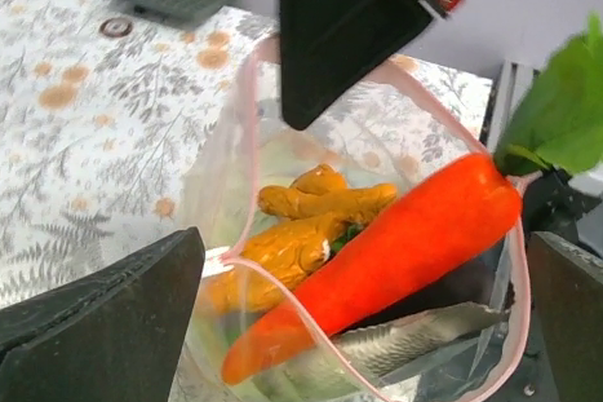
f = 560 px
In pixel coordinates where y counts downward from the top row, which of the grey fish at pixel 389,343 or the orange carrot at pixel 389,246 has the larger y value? the grey fish
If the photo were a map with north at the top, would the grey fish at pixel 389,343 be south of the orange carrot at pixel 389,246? yes
